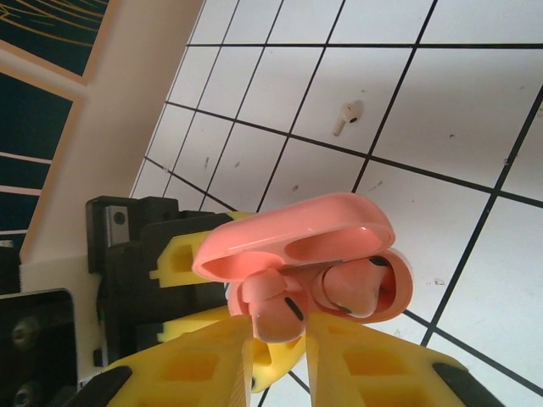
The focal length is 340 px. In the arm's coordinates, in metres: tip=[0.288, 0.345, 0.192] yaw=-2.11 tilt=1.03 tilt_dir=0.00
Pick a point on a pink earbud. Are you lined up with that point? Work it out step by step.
Pink earbud: pixel (345, 287)
Spot straight below the gripper: (304, 330)
Gap right in the picture ≈ 0.008 m
Gap up in the picture ≈ 0.013 m
Picture right, in the arm's axes = (cos(yaw), sin(yaw)) = (cos(-2.11), sin(-2.11)) = (-0.513, -0.858)
Picture up, in the arm's axes = (-sin(yaw), cos(yaw)) = (0.858, -0.513)
Move = gap right * picture right + gap up * picture up = 0.008 * (-0.513, -0.858) + 0.013 * (0.858, -0.513) = (0.007, -0.014) m
Goal = tip + move = (0.288, 0.345) + (0.007, -0.014) = (0.295, 0.331) m
Distance to move = sqrt(0.007^2 + (-0.014)^2) = 0.016 m
Lined up (within 0.02 m)? 0.016 < 0.02, so yes
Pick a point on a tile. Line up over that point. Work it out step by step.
Tile: pixel (464, 101)
Spot straight below the gripper: (304, 330)
Gap right in the picture ≈ 0.038 m
Gap up in the picture ≈ 0.156 m
Picture right, in the arm's axes = (cos(yaw), sin(yaw)) = (cos(-2.11), sin(-2.11)) = (-0.513, -0.858)
Picture up, in the arm's axes = (-sin(yaw), cos(yaw)) = (0.858, -0.513)
Move = gap right * picture right + gap up * picture up = 0.038 * (-0.513, -0.858) + 0.156 * (0.858, -0.513) = (0.114, -0.113) m
Goal = tip + move = (0.288, 0.345) + (0.114, -0.113) = (0.402, 0.232) m
Distance to move = sqrt(0.114^2 + (-0.113)^2) = 0.161 m
Lined up to begin with (within 0.02 m)? 0.161 >= 0.02, so no
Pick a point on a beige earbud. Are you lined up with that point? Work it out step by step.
Beige earbud: pixel (351, 110)
Spot straight below the gripper: (304, 330)
Gap right in the picture ≈ -0.046 m, after correcting for the viewing angle (in raw pixels, the point is right of the landing spot)
Gap up in the picture ≈ 0.187 m
Picture right, in the arm's axes = (cos(yaw), sin(yaw)) = (cos(-2.11), sin(-2.11)) = (-0.513, -0.858)
Picture up, in the arm's axes = (-sin(yaw), cos(yaw)) = (0.858, -0.513)
Move = gap right * picture right + gap up * picture up = -0.046 * (-0.513, -0.858) + 0.187 * (0.858, -0.513) = (0.184, -0.056) m
Goal = tip + move = (0.288, 0.345) + (0.184, -0.056) = (0.472, 0.289) m
Distance to move = sqrt(0.184^2 + (-0.056)^2) = 0.192 m
Lined up (within 0.02 m)? 0.192 >= 0.02, so no
